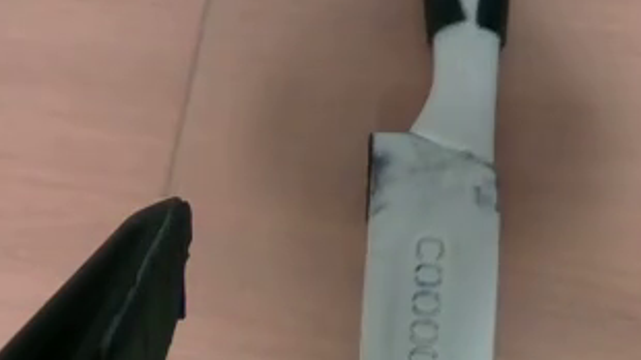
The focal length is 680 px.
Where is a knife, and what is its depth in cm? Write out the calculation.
Position in the image: (431, 274)
Opposite edges: (368, 228), (496, 235)
Span in the image = √((496 − 368)² + (235 − 228)²) = 128 px
Physical span ≈ 3.8 cm
Depth = focal length × physical span ÷ span in the image = 680 × 3.8 ÷ 128 = 20.2 cm
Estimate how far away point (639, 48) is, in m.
0.23
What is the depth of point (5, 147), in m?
0.23
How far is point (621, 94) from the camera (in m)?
0.22
